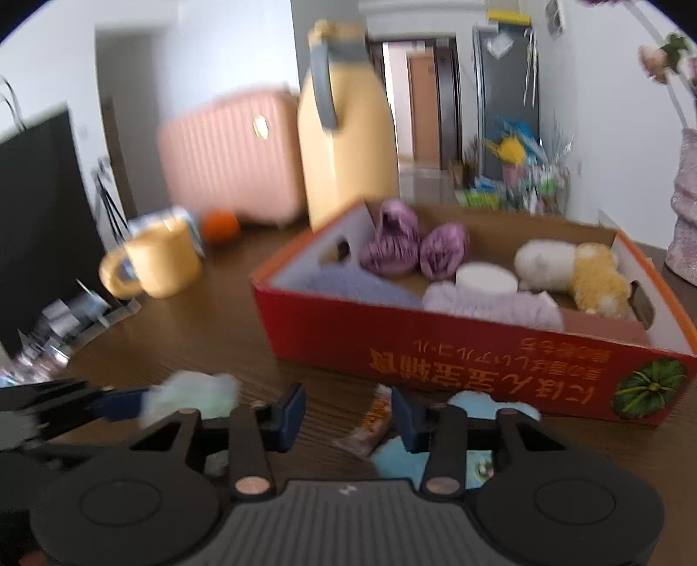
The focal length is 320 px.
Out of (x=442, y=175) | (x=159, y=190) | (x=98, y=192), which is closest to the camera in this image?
(x=98, y=192)

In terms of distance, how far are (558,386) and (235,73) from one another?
10.403 ft

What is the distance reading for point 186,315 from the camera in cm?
32.6

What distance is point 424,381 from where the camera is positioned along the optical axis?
20.4cm

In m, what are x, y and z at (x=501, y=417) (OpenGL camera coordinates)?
(0.044, -0.030, -0.084)

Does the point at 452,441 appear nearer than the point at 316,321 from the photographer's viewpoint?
Yes

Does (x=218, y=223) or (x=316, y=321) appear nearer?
(x=316, y=321)

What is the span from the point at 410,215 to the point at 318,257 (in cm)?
11.0

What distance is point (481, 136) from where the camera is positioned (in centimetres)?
231.3

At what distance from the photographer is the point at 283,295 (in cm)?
20.6

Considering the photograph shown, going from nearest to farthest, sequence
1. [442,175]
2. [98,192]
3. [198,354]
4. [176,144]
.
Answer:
[198,354]
[176,144]
[98,192]
[442,175]

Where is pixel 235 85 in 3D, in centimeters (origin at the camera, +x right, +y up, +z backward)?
(-102.3, 204.5, -222.4)

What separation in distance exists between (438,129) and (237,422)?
184.37 inches

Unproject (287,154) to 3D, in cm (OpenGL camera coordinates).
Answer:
(-9.4, 24.2, -44.0)

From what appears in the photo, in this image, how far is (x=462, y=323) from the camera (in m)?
0.167

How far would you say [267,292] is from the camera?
21.0cm

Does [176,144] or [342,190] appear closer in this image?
[342,190]

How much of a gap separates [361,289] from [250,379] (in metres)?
0.111

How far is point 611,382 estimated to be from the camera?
145 mm

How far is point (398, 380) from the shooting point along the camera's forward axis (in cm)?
21.4

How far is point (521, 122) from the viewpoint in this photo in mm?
2103

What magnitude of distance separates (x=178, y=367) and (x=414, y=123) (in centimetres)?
480.5

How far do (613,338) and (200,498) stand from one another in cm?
26.2
